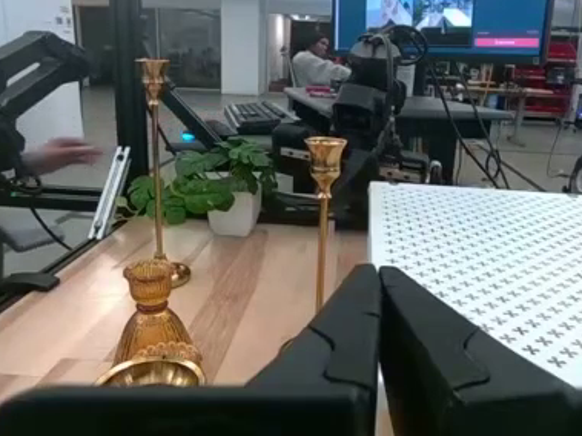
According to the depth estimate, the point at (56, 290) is 0.542 m from the camera.
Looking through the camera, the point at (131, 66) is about 0.718 m away.
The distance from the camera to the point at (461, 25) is 1.017 m.
